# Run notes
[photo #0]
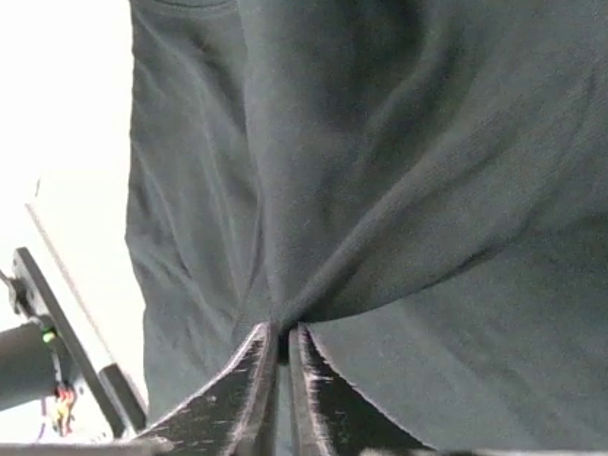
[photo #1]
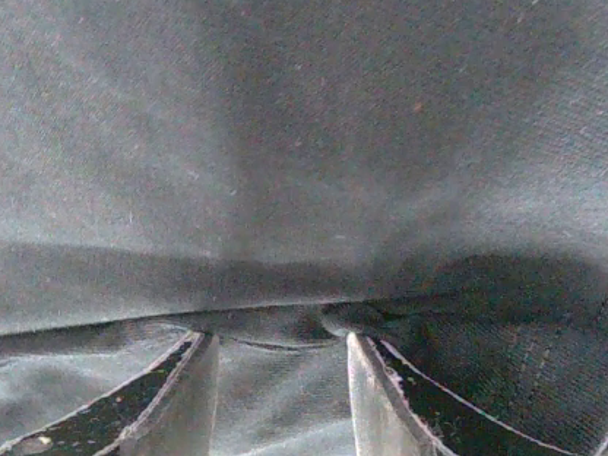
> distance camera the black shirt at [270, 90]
I'd say 0.098m.
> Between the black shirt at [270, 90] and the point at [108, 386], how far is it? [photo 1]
Around 0.105m, point to point.
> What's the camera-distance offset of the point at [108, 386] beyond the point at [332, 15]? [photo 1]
Roughly 0.071m farther from the camera.
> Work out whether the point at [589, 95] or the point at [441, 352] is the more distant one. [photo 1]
The point at [441, 352], by depth.
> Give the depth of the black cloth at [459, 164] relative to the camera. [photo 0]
0.167m or so.
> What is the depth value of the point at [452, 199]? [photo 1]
Depth: 0.111m.
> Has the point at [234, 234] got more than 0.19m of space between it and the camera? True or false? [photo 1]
false
